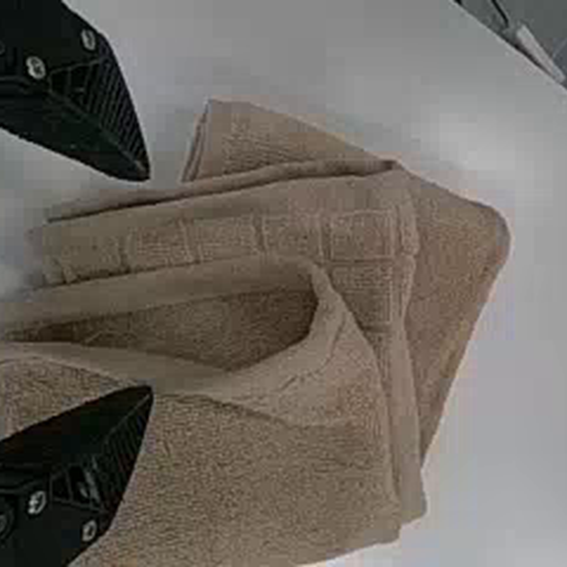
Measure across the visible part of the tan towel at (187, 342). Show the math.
True size ≈ 22.6 cm
Edge pixels: (30, 290), (439, 425)
Size in pixels = √((439 - 30)² + (425 - 290)²) = 431 px
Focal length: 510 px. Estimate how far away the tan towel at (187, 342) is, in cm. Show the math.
Depth = focal length × true size / size in pixels = 510 × 22.6 / 431 = 26.7 cm
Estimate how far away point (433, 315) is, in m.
0.287
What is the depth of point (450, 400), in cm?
33.2
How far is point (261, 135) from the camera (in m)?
0.235
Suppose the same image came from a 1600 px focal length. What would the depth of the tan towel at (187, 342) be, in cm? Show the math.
Depth = focal length × true size / size in pixels = 1600 × 22.6 / 431 = 83.9 cm
